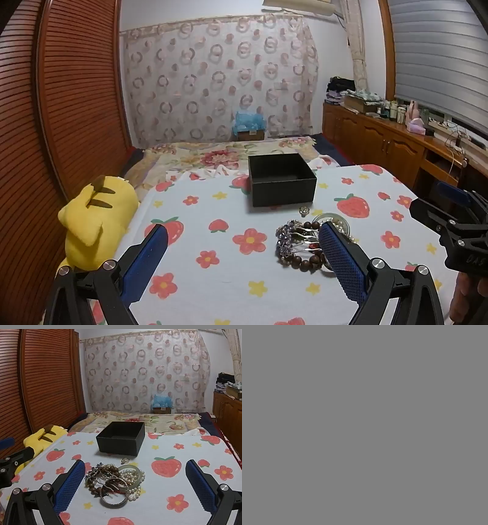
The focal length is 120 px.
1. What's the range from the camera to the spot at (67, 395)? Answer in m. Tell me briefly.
About 1.3m from the camera.
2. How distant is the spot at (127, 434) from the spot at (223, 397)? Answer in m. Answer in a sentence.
They're about 1.9m apart.
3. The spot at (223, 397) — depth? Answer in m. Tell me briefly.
Close to 1.4m.
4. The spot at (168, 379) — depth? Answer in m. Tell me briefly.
Roughly 1.9m.
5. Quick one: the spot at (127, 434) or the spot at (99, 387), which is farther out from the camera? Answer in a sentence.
My answer is the spot at (99, 387).
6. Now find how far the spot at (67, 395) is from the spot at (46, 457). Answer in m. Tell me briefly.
roughly 1.0m
